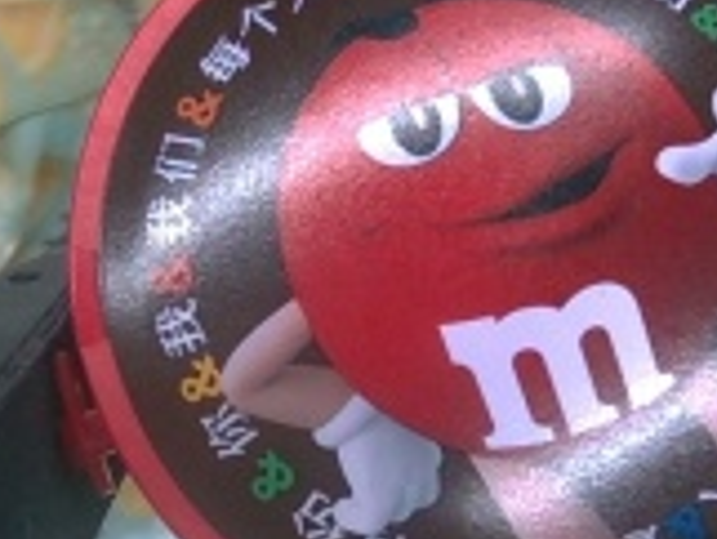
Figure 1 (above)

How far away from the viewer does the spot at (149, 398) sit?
65 millimeters

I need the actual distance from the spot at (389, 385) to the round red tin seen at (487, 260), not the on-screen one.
11 millimeters

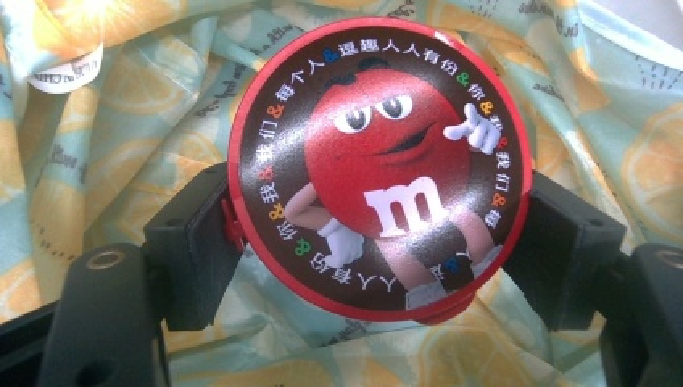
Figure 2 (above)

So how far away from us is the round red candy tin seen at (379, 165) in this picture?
65 millimeters

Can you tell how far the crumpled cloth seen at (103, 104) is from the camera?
108 millimeters

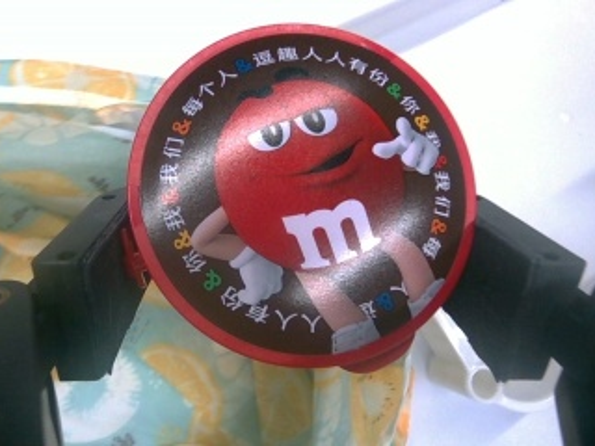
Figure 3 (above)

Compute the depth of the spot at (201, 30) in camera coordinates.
235 millimeters

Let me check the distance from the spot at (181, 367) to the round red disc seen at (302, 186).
148 millimeters

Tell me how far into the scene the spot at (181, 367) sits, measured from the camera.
185 millimeters

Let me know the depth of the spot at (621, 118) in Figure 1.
72 millimeters

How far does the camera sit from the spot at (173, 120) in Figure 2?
123 millimeters

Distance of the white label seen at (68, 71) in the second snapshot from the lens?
95 millimeters

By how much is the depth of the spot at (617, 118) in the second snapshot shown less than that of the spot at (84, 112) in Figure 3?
57 millimeters

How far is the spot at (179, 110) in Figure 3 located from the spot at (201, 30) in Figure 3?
195 millimeters

